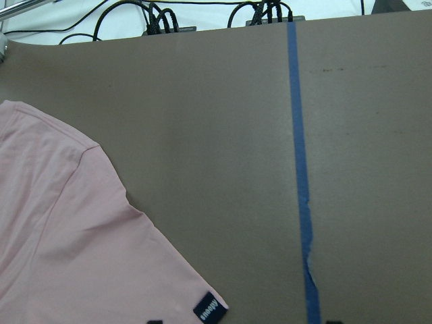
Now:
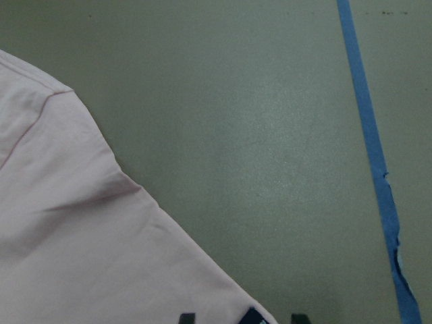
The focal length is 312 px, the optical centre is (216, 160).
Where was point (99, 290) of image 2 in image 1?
[117, 280]
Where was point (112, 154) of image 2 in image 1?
[124, 190]
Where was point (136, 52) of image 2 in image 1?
[141, 114]
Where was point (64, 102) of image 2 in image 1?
[93, 155]
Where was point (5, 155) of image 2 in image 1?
[58, 193]
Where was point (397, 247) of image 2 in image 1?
[308, 252]
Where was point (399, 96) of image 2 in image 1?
[327, 140]
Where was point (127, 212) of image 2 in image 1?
[134, 230]
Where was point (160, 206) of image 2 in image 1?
[154, 226]
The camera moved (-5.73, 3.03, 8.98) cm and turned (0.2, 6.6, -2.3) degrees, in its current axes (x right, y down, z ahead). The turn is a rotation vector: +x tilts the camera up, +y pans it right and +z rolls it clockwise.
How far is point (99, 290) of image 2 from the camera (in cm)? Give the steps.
Same point in image 1: (117, 280)
Lens distortion: small
With the camera's turn undone = (117, 280) rotated by (-0.2, -6.6, 2.3) degrees = (70, 282)
Disparity in x = 70 − 99 = -29 px
Pixels from centre = 70 − 216 = -146 px
Depth = (focal length × move right − pixels from centre × move ahead) ÷ disparity = (312 × (-5.73) − (-146) × 8.98) ÷ (-29) = (-1787.76 − (-1311.08)) ÷ (-29) = -476.68 ÷ (-29) = 16.4 cm
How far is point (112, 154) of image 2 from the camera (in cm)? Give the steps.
Same point in image 1: (124, 190)
Lens distortion: small
With the camera's turn undone = (124, 190) rotated by (-0.2, -6.6, 2.3) degrees = (82, 188)
Disparity in y = 188 − 154 = 34 px
Pixels from centre = 188 − 160 = 28 px
Depth = (focal length × move down − pixels from centre × move ahead) ÷ disparity = (312 × 3.03 − 28 × 8.98) ÷ 34 = (945.36 − 251.44) ÷ 34 = 693.92 ÷ 34 = 20.4 cm
